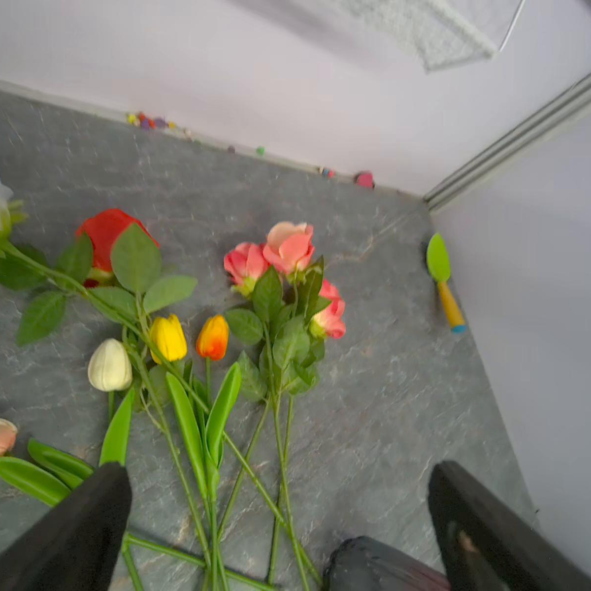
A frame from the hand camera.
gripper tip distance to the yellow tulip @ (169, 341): 25 centimeters
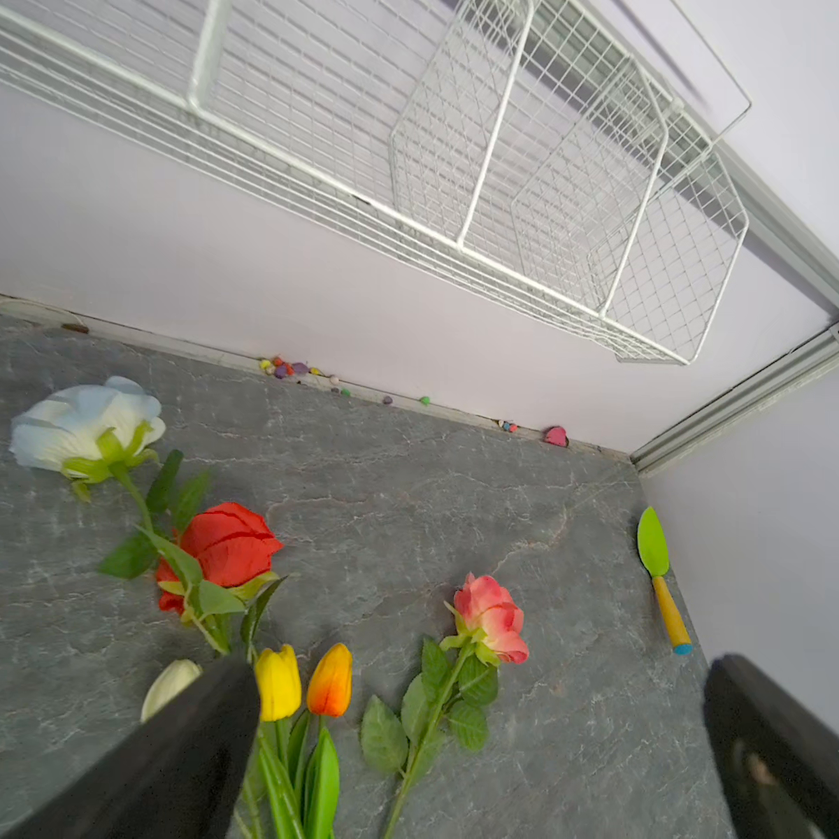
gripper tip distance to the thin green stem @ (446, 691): 37 centimeters
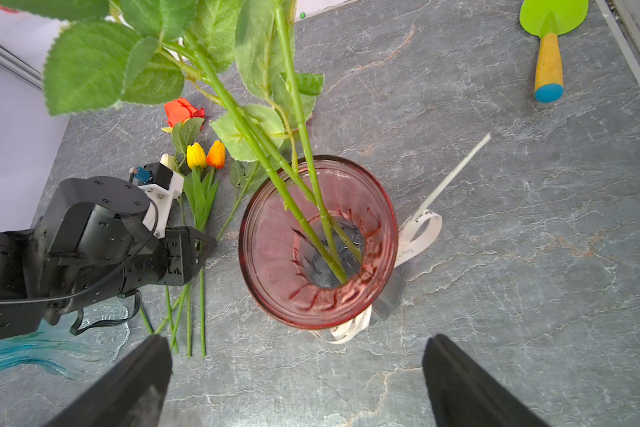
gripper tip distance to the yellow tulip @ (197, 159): 43 centimeters
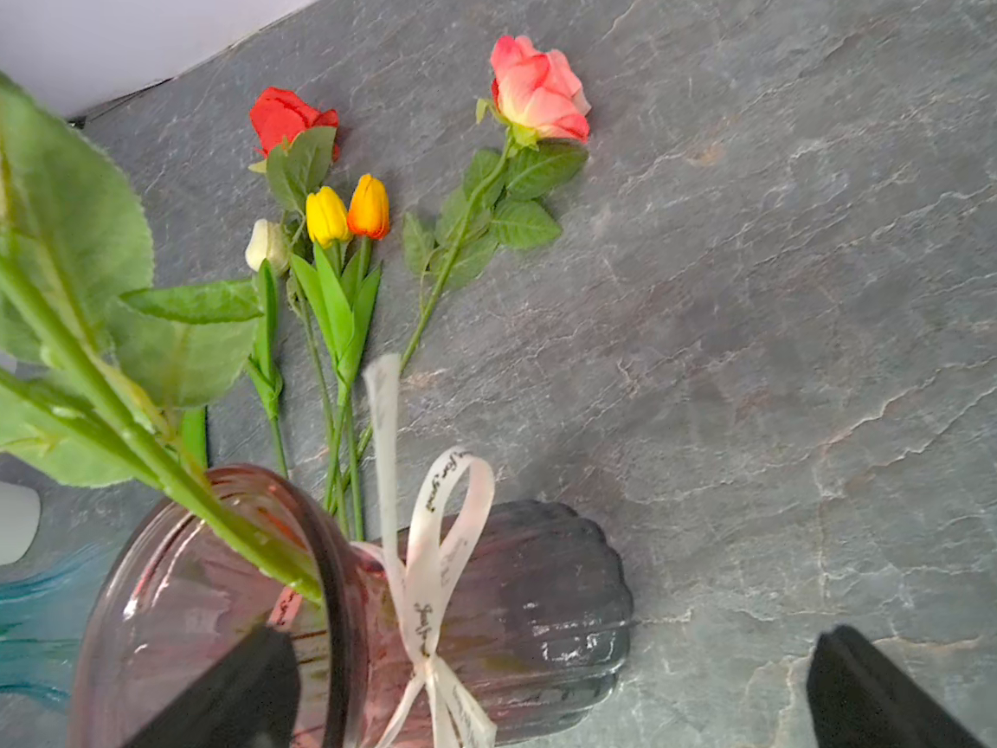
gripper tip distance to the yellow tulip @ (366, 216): 40 centimeters
